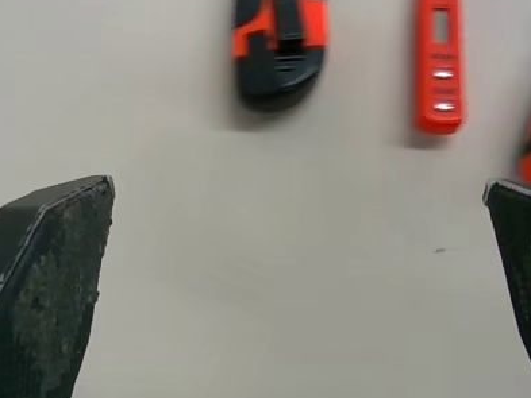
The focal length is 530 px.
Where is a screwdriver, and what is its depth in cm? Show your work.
Location: (441, 108)
Edges: (416, 17), (460, 17)
Span in the image = 460 - 416 = 44 px
Actual span: about 1.8 cm
Distance = focal length * actual span / span in the image = 530 * 1.8 / 44 = 21.7 cm
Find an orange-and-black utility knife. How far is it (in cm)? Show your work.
Location: (279, 29)
Edges: (237, 4), (324, 4)
Span in the image = 324 - 237 = 87 px
Actual span: about 3.7 cm
Distance = focal length * actual span / span in the image = 530 * 3.7 / 87 = 22.5 cm
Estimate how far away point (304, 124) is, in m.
0.204
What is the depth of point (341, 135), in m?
0.202
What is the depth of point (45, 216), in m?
0.071
